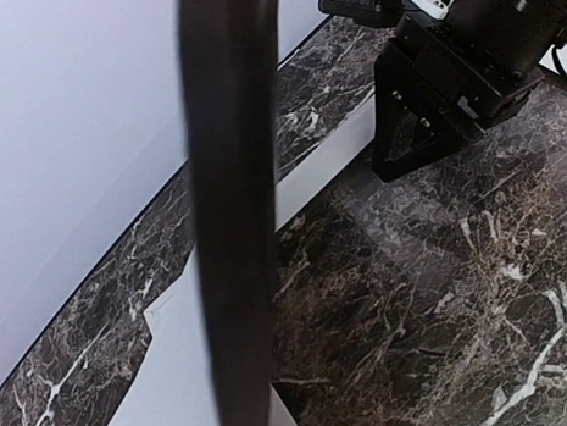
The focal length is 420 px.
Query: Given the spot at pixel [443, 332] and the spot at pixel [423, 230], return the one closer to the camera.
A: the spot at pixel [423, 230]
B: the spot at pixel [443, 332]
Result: B
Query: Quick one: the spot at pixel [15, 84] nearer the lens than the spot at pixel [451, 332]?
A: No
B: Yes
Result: A
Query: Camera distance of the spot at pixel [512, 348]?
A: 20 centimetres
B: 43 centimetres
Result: A
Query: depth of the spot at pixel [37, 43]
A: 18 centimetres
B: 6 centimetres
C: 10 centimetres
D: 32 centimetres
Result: D
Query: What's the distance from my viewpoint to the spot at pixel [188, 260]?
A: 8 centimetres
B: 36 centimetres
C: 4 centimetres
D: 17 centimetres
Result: B
